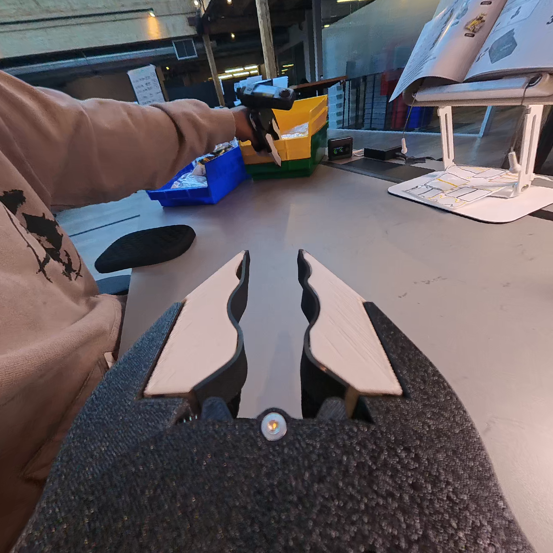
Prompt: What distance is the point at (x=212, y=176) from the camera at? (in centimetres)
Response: Relative to the camera, the point at (x=212, y=176) sits at a depth of 58.3 cm.

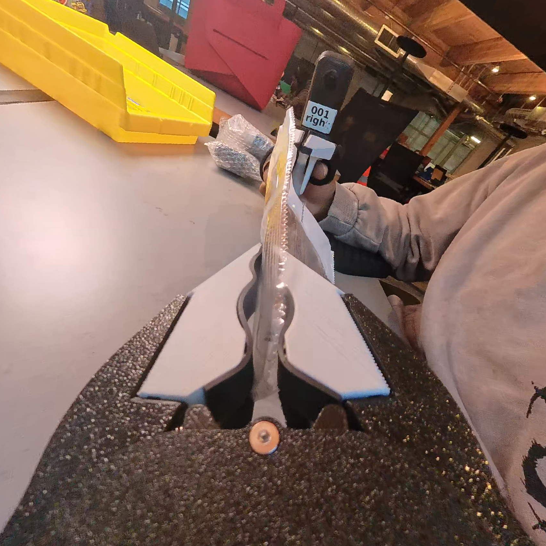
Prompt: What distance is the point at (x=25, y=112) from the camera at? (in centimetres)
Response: Relative to the camera, the point at (x=25, y=112) sits at a depth of 33.3 cm.

